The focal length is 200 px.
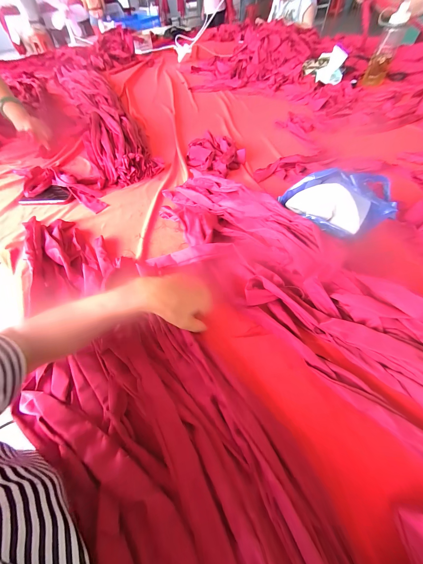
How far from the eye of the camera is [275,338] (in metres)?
0.355

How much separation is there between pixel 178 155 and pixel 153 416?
0.746 meters

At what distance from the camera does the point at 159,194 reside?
23.39 inches

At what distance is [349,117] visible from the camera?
85.4cm

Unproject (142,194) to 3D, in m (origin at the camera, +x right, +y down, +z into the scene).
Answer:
(-0.204, -0.259, 0.603)

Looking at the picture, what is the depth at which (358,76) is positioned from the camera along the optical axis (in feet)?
3.684

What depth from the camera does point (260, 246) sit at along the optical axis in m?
0.452

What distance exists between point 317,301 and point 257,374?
0.170 meters

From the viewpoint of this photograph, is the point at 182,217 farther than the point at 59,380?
Yes

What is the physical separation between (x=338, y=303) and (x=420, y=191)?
520 millimetres

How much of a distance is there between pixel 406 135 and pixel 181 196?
2.954 feet

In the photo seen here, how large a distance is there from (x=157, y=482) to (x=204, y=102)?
1.443 metres

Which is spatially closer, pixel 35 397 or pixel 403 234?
pixel 35 397

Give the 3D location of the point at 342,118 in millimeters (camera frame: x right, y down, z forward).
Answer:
(548, -685, 855)

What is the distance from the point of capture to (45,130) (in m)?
0.747

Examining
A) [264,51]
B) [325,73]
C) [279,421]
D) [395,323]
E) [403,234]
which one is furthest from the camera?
[264,51]

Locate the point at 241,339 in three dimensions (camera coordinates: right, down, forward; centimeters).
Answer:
(5.4, 10.2, 36.1)

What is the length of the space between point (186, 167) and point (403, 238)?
0.638 metres

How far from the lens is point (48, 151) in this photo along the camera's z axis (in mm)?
775

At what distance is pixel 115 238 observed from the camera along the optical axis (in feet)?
1.685

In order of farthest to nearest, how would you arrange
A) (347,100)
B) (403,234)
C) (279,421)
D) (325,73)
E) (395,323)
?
1. (325,73)
2. (347,100)
3. (403,234)
4. (395,323)
5. (279,421)

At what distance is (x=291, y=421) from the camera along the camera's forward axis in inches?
11.24

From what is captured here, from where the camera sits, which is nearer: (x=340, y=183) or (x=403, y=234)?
(x=340, y=183)
